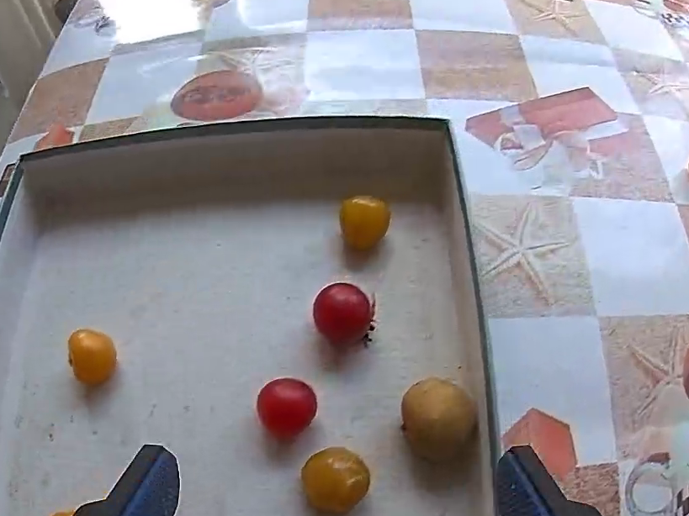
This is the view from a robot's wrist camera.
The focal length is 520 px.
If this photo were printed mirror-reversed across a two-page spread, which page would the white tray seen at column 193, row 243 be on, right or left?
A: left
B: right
B
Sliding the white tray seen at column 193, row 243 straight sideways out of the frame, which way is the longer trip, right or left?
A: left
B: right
B
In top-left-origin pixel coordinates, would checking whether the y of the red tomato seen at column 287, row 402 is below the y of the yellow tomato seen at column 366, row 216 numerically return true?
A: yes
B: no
B
